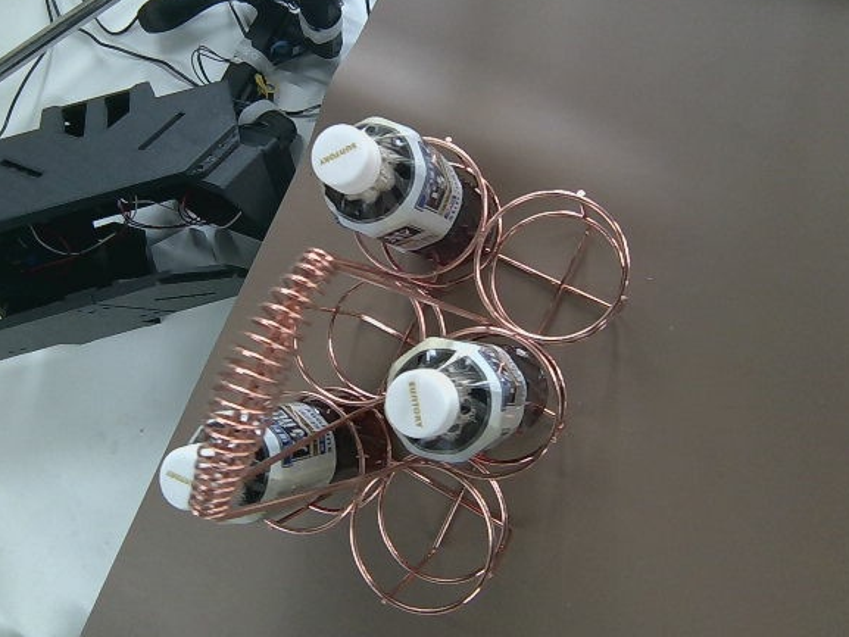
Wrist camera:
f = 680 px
For a two-finger grasp, how wide is the bottle at (395, 191)?
A) 5.8 cm
B) 2.7 cm
C) 1.3 cm
A
